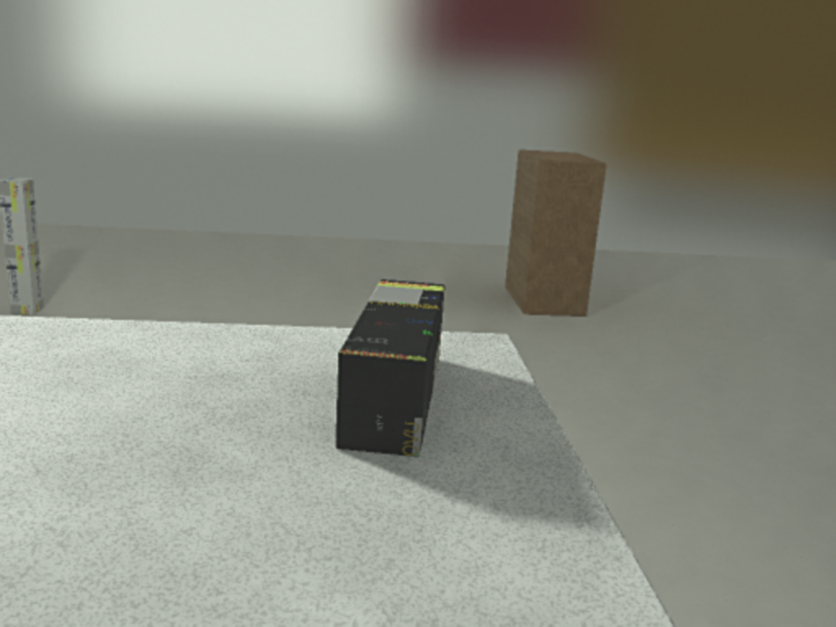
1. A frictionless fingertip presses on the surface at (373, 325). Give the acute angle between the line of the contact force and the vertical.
0°
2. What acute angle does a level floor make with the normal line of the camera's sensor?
17°
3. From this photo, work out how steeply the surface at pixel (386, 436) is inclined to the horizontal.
90°
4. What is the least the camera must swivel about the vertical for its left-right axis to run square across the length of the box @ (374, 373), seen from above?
4°
